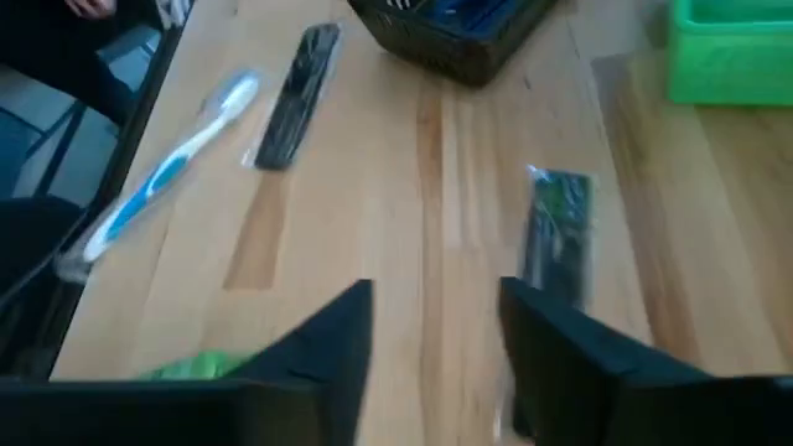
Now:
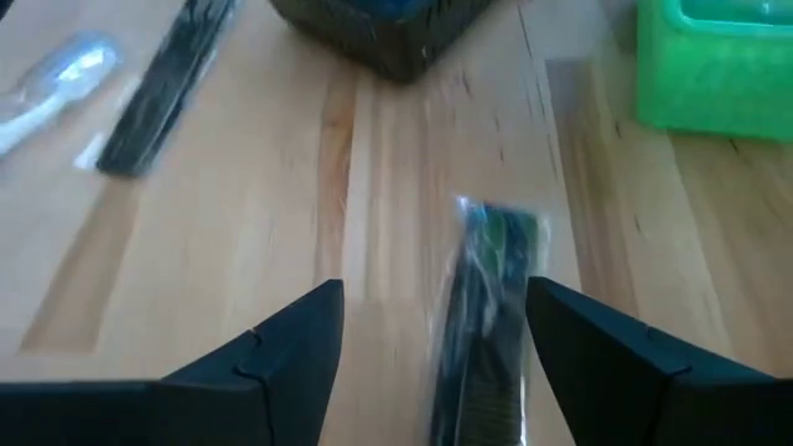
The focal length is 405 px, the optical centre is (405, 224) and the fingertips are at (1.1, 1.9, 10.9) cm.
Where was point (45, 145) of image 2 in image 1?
[217, 152]
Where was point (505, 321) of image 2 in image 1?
[570, 252]
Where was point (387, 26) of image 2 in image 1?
[470, 45]
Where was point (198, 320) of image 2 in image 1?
[342, 268]
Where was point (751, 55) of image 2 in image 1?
[749, 44]
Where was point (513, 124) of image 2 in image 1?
[566, 111]
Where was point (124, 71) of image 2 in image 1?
[264, 96]
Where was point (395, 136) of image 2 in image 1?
[474, 127]
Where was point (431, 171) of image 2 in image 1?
[505, 150]
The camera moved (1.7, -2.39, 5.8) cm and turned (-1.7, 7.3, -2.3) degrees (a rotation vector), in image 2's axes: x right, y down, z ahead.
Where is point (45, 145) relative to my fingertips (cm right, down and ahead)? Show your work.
In image 1: (217, 152)
Lens distortion: small
Without the rotation = (217, 152) rotated by (1.7, -7.3, 2.3) degrees = (152, 125)
Disparity in x = 152 - 45 = 107 px
Pixels from centre = 152 - 405 = -253 px
Depth = (focal length * move right - pixels from centre * move ahead) / disparity = (405 * 1.7 - (-253) * 5.8) / 107 = (688.5 - (-1467.4)) / 107 = 2155.9 / 107 = 20.1 cm
Right of the camera ≈ -18.1 cm
Down from the camera ≈ -4.0 cm
From the fingertips = (right, down, depth) - fingertips = (-18.1, -4.0, 20.1) - (1.1, 1.9, 10.9) = (-19.2, -5.9, 9.2) cm
Is that point where the fingertips would close? no
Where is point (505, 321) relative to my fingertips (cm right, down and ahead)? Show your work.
In image 1: (570, 252)
Lens distortion: small
Without the rotation = (570, 252) rotated by (1.7, -7.3, 2.3) degrees = (511, 244)
Disparity in y = 244 - 321 = -77 px
Pixels from centre = 244 - 224 = 20 px
Depth = (focal length * move down - pixels from centre * move ahead) / disparity = (405 * (-2.39) - 20 * 5.8) / (-77) = (-967.95 - 116) / (-77) = -1083.95 / (-77) = 14.1 cm
Right of the camera = (x - centre x) * depth / focal length = (505 - 405) * 14.1 / 405 = 3.5 cm
Down from the camera = (y - centre y) * depth / focal length = (321 - 224) * 14.1 / 405 = 3.4 cm
From the fingertips = (right, down, depth) - fingertips = (3.5, 3.4, 14.1) - (1.1, 1.9, 10.9) = (2.4, 1.5, 3.2) cm
Is that point where the fingertips would close? no
